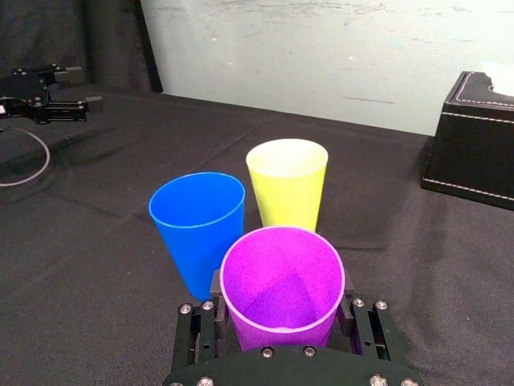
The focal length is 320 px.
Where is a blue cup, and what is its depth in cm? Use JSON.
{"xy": [198, 226], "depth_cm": 18.3}
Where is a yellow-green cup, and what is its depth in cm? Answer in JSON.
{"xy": [286, 183], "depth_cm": 22.4}
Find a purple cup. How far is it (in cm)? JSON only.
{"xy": [281, 281], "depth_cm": 19.2}
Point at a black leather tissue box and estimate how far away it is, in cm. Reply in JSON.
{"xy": [474, 141], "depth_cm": 29.0}
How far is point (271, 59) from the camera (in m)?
0.813
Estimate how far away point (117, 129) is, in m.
0.542
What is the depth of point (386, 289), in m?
0.237
